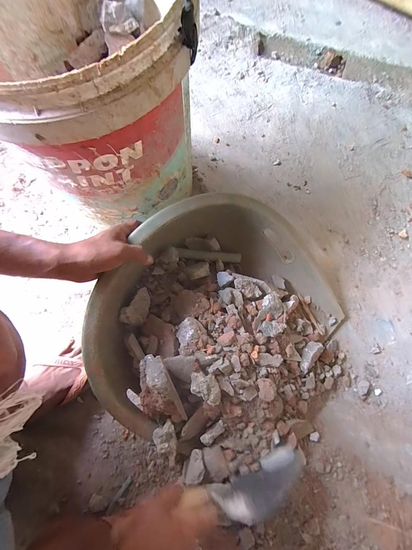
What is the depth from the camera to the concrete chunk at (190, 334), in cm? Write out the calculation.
Edge pixels: (189, 316), (189, 355)
Actual size parallel to the image plane: about 6.4 cm
Size in pixels = 355 - 316 = 39 px
Focal length: about 250 px
Depth = focal length * actual size / size in pixels = 250 * 6.4 / 39 = 41.0 cm
